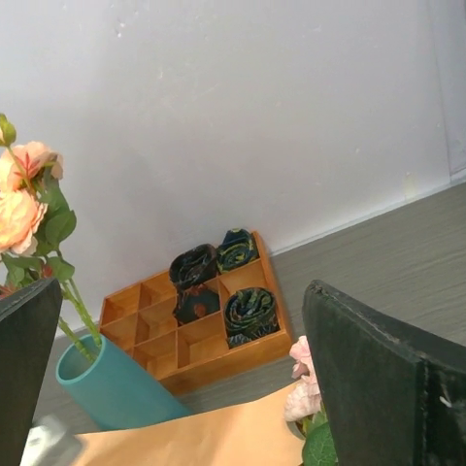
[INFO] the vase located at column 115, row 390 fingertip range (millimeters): 364
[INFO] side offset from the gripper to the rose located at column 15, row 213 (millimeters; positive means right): -161
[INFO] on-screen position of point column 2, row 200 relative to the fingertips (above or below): above
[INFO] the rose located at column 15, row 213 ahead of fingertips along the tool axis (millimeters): 195
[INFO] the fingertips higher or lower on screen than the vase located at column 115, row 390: higher
